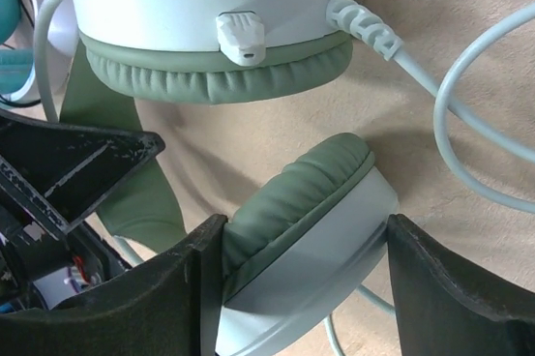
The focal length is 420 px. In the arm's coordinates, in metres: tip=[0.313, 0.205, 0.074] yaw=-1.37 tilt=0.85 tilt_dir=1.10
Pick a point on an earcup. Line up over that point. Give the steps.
Earcup: pixel (295, 199)
Where the gripper would land: (309, 220)
Error right in the image ≈ 0.004 m
Error up in the image ≈ 0.014 m
Image right, in the arm's axes = (cos(yaw), sin(yaw)) = (cos(-1.37), sin(-1.37)) = (0.199, -0.980)
Image up, in the arm's axes = (-sin(yaw), cos(yaw)) = (0.980, 0.199)
Move = error right × image right + error up × image up = 0.004 × (0.199, -0.980) + 0.014 × (0.980, 0.199) = (0.015, -0.001) m
Target = tip + move = (0.313, 0.205) + (0.015, -0.001) = (0.328, 0.204) m
Length of the move = √(0.015² + (-0.001)²) = 0.015 m
Lined up before the move (within 0.02 m)? 0.015 < 0.02, so yes
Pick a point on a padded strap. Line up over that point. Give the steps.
Padded strap: pixel (138, 212)
Where the gripper would land: (309, 220)
Error right in the image ≈ -0.141 m
Error up in the image ≈ -0.047 m
Image right, in the arm's axes = (cos(yaw), sin(yaw)) = (cos(-1.37), sin(-1.37)) = (0.199, -0.980)
Image up, in the arm's axes = (-sin(yaw), cos(yaw)) = (0.980, 0.199)
Move = error right × image right + error up × image up = -0.141 × (0.199, -0.980) + (-0.047) × (0.980, 0.199) = (-0.074, 0.129) m
Target = tip + move = (0.313, 0.205) + (-0.074, 0.129) = (0.239, 0.334) m
Length of the move = √((-0.074)² + 0.129²) = 0.149 m
Lined up before the move (within 0.02 m)? 0.149 ≥ 0.02, so no
